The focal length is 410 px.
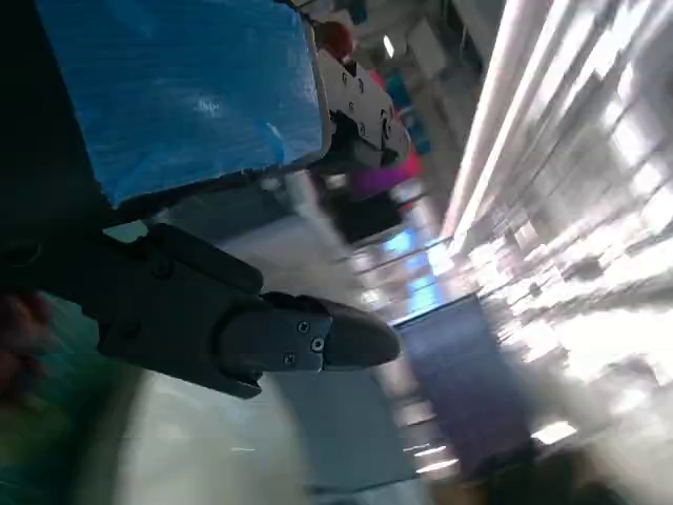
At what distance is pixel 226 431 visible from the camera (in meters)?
0.40

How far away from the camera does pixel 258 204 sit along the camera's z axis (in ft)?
7.47

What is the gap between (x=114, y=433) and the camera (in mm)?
225

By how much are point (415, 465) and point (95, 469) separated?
3.347ft

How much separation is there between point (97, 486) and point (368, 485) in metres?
1.02

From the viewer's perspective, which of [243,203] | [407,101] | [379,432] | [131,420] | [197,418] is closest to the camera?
[131,420]

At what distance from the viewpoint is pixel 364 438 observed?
112.7 centimetres

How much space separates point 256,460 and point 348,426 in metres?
0.80

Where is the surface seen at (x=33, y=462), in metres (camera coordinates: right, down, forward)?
(-0.155, 0.107, 0.210)

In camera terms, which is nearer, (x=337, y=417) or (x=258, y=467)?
(x=258, y=467)

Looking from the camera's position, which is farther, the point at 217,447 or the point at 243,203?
the point at 243,203

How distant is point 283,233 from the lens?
2119 millimetres

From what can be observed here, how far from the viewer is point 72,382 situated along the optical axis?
0.25 metres

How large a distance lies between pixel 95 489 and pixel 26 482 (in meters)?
0.03

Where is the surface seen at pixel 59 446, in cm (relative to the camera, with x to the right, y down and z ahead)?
(-15.4, 10.7, 22.8)

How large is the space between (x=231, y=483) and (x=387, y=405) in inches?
32.46

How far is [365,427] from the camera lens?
1.14 meters

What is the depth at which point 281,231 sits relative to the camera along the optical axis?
2.12 meters

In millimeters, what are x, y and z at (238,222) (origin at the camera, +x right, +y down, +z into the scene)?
(-533, -180, 2273)

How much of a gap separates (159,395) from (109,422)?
0.09m

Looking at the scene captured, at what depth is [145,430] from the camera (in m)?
0.30

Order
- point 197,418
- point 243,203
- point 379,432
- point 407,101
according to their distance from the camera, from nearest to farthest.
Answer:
1. point 197,418
2. point 379,432
3. point 243,203
4. point 407,101

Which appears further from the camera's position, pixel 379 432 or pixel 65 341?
pixel 379 432
